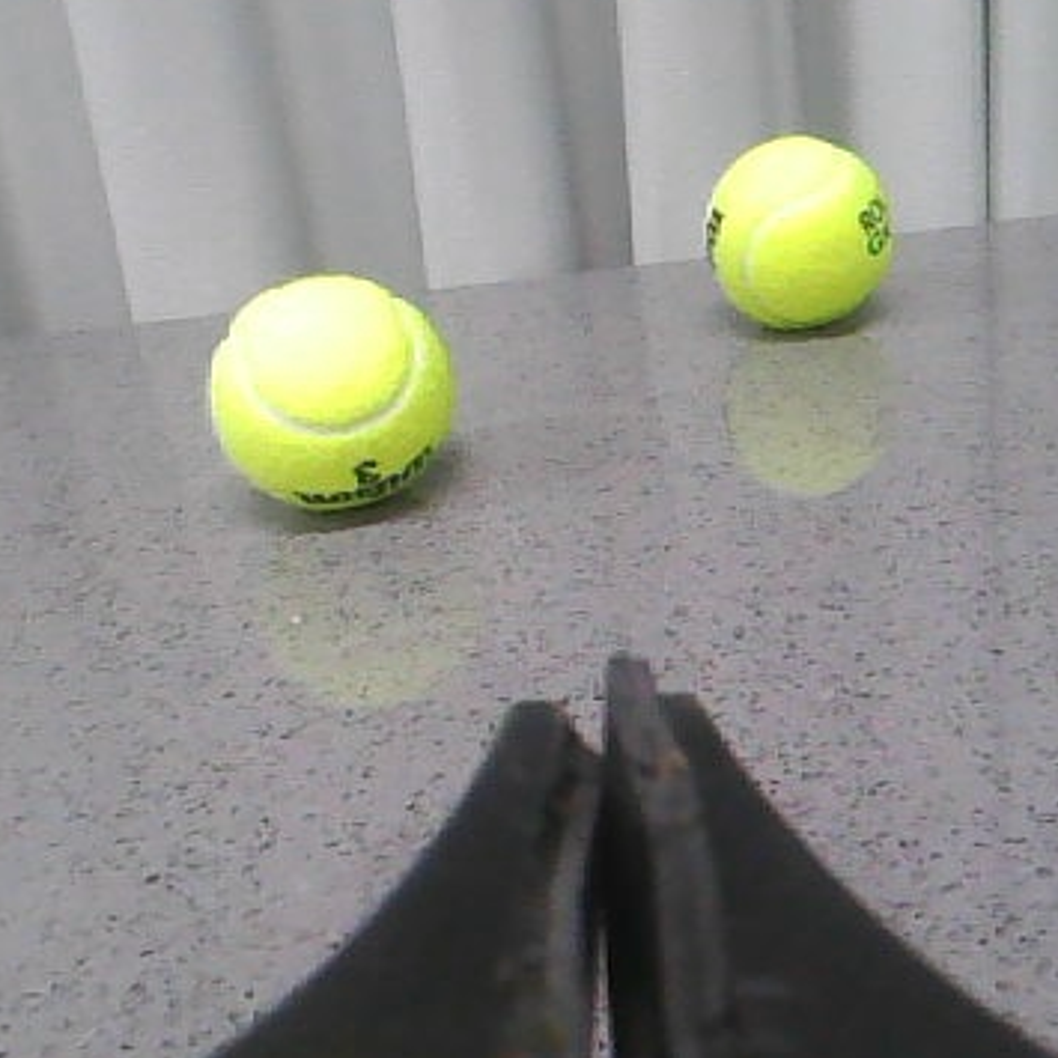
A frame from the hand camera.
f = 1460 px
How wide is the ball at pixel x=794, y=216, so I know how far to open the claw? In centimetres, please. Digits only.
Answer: 6.5
